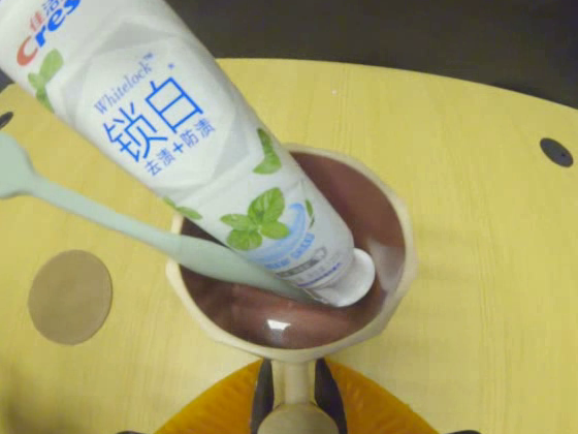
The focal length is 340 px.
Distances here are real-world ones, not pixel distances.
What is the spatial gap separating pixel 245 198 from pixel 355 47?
0.400 metres

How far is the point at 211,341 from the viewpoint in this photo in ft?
0.652

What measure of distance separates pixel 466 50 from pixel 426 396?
443mm

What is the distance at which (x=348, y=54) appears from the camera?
391mm

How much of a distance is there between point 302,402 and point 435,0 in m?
0.445

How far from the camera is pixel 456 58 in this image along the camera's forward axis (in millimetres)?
356

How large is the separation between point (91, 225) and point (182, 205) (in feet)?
0.727

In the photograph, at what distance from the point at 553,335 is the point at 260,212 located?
258 mm

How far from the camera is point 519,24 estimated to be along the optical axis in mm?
272

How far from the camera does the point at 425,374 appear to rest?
18.0cm

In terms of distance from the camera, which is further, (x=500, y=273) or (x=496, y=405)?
(x=500, y=273)

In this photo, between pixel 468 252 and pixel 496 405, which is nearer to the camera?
pixel 496 405

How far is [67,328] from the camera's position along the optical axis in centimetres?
19.8

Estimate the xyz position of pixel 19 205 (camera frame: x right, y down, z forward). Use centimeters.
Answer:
(-29.0, -1.3, 26.6)

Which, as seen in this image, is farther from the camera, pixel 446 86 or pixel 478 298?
pixel 446 86

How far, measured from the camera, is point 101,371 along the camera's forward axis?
18.2 cm

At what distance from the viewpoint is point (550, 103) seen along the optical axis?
351 millimetres

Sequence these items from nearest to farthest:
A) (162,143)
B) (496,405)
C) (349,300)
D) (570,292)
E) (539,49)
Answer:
(162,143), (349,300), (496,405), (570,292), (539,49)

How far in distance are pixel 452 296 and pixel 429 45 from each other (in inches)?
14.00

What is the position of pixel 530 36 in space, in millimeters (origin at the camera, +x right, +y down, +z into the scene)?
(313, -269, 282)

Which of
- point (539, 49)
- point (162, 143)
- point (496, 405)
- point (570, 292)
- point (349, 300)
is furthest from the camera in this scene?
point (539, 49)

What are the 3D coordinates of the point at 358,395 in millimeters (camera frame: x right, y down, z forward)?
(24, 73, 101)

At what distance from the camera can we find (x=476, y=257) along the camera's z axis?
8.88 inches
